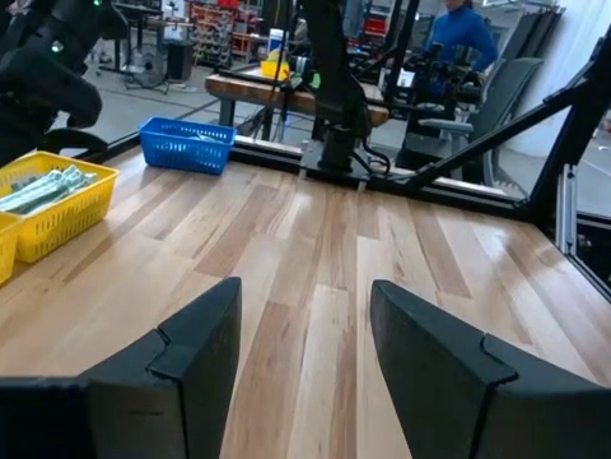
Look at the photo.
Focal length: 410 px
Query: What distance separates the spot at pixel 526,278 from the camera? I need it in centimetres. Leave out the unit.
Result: 54.8
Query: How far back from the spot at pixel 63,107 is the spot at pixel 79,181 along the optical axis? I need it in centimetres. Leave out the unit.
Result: 17.0
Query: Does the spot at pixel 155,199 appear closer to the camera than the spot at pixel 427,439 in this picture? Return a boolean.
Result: False
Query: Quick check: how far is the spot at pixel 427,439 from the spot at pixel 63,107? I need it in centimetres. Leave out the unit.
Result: 29.7
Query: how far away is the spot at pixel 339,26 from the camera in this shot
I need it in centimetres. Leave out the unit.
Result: 59.7
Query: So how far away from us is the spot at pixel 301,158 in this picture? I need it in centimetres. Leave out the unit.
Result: 78.2
